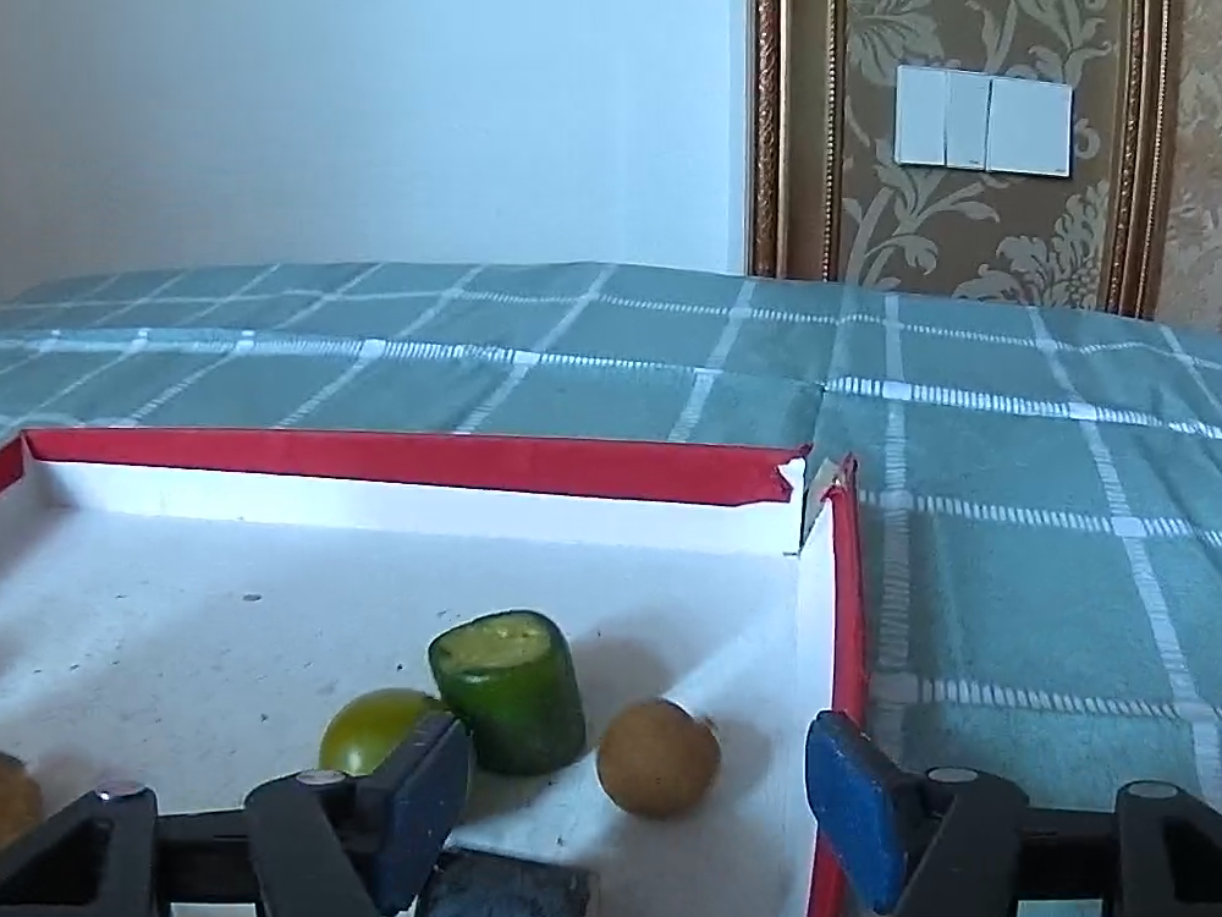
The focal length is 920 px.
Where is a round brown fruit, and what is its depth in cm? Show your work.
Position in the image: (656, 756)
Edges: (605, 733), (708, 788)
Size in the image = sqrt((708 - 605)^2 + (788 - 733)^2) = 117 px
Real size ≈ 2.5 cm
Depth = focal length * real size / size in the image = 920 * 2.5 / 117 = 19.7 cm
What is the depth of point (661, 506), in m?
0.284
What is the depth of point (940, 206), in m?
0.754
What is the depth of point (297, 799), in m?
0.088
